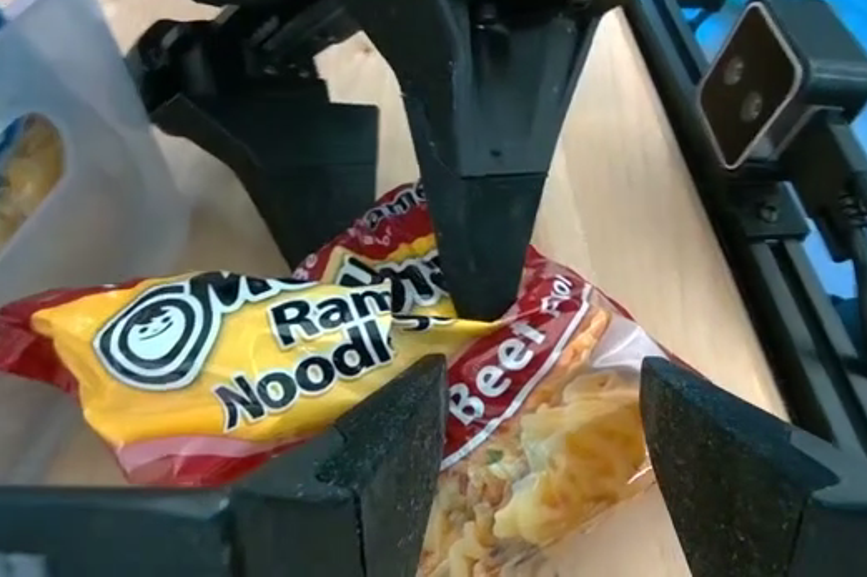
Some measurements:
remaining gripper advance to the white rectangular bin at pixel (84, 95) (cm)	3.5
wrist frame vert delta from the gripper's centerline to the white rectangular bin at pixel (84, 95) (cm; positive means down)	-5.4
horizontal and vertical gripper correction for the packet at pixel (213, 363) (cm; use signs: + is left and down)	[6.0, -0.9]
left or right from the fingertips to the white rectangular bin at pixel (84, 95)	left
